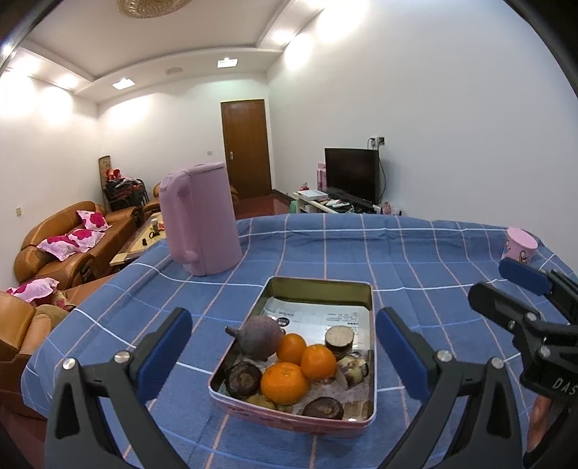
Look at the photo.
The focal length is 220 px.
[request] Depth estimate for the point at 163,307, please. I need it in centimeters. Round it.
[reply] 33 cm
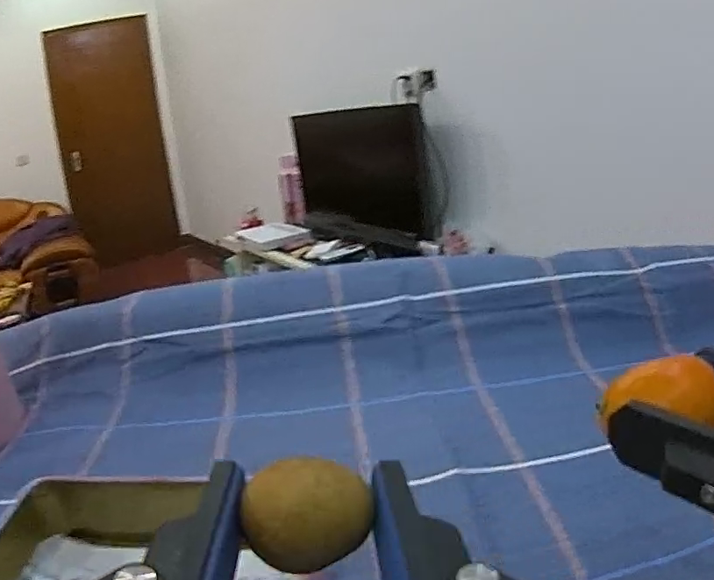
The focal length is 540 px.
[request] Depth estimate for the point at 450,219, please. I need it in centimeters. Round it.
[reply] 179 cm
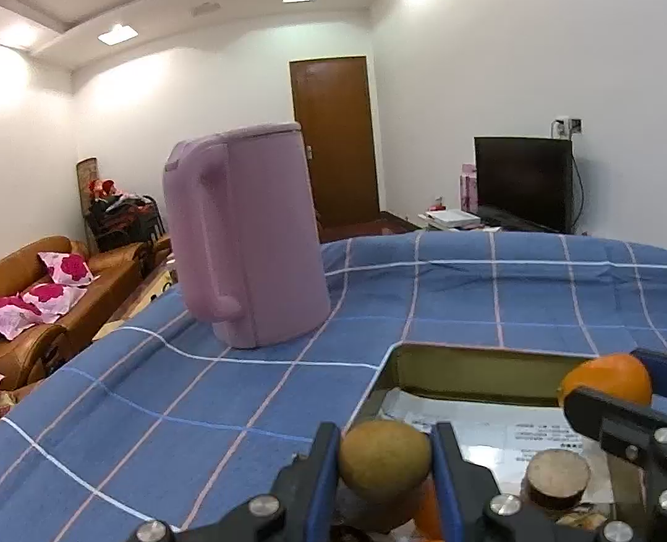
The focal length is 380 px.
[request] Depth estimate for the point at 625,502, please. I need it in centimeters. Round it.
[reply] 11 cm
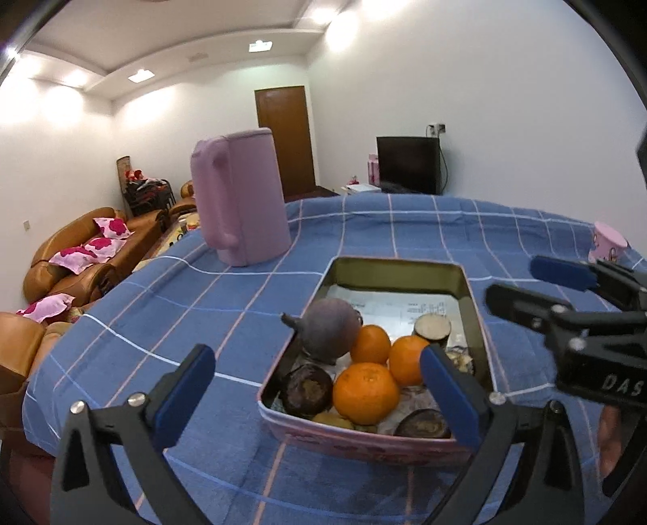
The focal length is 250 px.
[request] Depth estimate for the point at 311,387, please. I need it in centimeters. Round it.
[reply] 16 cm
